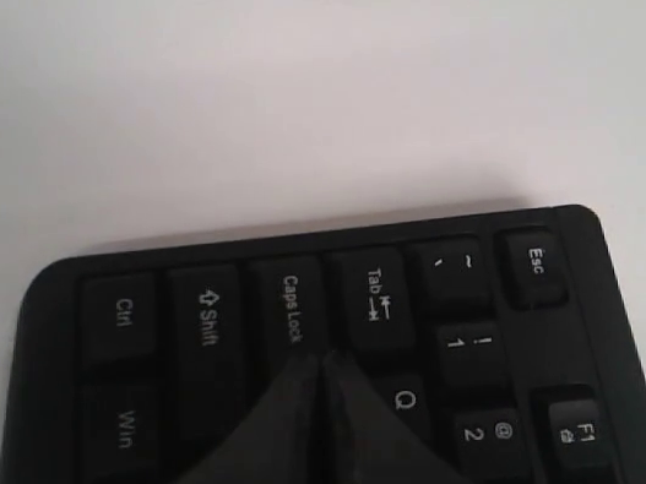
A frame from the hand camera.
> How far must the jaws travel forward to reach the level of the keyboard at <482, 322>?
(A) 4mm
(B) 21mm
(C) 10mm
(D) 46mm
(B)
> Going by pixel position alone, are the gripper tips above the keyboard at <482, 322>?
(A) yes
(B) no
(B)
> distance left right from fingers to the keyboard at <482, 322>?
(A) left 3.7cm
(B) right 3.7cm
(B)
